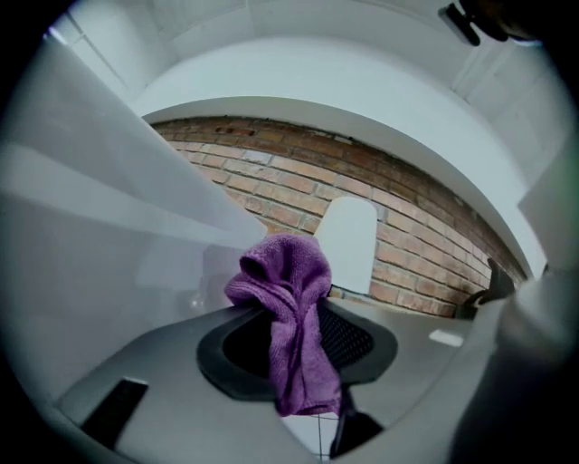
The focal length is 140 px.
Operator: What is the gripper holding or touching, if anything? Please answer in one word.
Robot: Cloth
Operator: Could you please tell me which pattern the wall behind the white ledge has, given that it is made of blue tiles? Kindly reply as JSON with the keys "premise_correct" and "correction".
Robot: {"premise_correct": false, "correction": "The wall is not made of blue tiles; it has a reddish-brown brick pattern."}
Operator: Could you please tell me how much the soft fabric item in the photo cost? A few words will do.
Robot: Sorry, the photo can't show that.
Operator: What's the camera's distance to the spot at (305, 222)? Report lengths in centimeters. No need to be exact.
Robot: 41 cm
